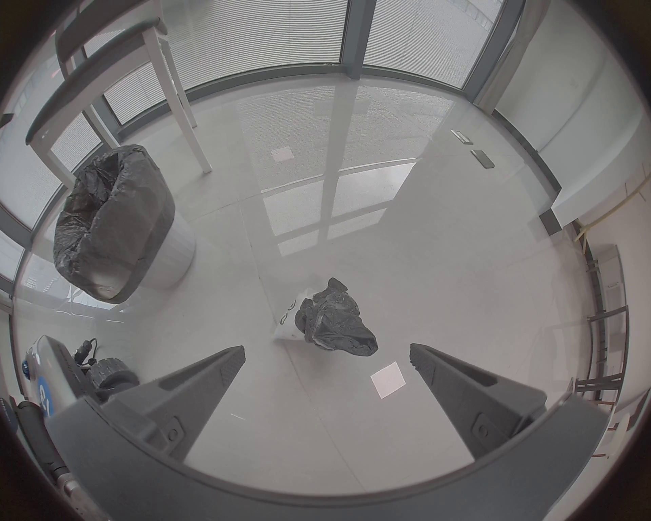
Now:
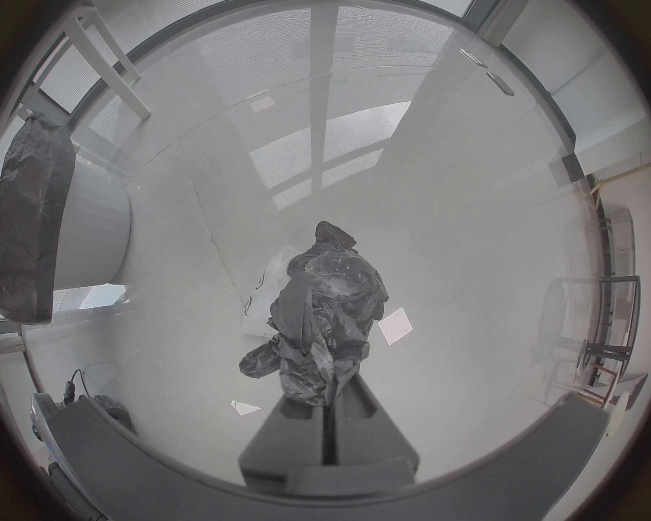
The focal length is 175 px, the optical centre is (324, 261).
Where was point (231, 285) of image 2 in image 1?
[269, 306]
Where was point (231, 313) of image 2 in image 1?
[265, 324]
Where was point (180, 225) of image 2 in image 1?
[236, 263]
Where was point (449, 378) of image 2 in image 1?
[412, 390]
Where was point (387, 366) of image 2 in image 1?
[363, 371]
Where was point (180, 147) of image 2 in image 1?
[238, 208]
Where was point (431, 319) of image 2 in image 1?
[395, 342]
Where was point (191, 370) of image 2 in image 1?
hidden
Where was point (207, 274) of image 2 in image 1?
[253, 298]
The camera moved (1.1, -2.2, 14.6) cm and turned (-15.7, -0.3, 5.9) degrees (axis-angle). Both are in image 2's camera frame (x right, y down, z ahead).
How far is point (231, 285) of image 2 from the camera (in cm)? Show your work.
Same point in image 1: (269, 306)
Lens distortion: too large to triangulate
Depth by eye ~ 20.0 cm
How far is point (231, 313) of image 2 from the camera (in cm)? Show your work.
Same point in image 1: (265, 324)
Lens distortion: too large to triangulate
Depth by eye ~ 19.8 cm
